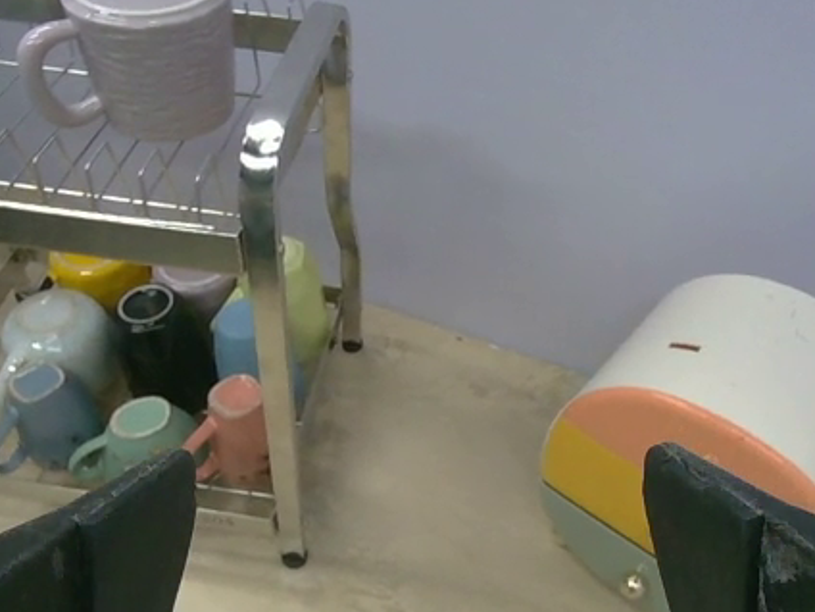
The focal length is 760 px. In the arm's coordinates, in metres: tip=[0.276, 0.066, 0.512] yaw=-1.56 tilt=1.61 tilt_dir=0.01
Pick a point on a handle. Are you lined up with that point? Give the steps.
Handle: pixel (41, 39)
Spot straight below the gripper: below the image
Gap right in the image ≈ -0.223 m
Gap up in the image ≈ 0.357 m
Image right, in the arm's axes = (cos(yaw), sin(yaw)) = (cos(-1.56), sin(-1.56)) = (0.011, -1.000)
Image up, in the arm's axes = (-sin(yaw), cos(yaw)) = (1.000, 0.011)
Move = gap right × image right + gap up × image up = -0.223 × (0.011, -1.000) + 0.357 × (1.000, 0.011) = (0.355, 0.227) m
Target = tip + move = (0.276, 0.066) + (0.355, 0.227) = (0.631, 0.293) m
Length of the move = √(0.355² + 0.227²) = 0.421 m
Lined up (within 0.02 m)? 0.421 ≥ 0.02, so no
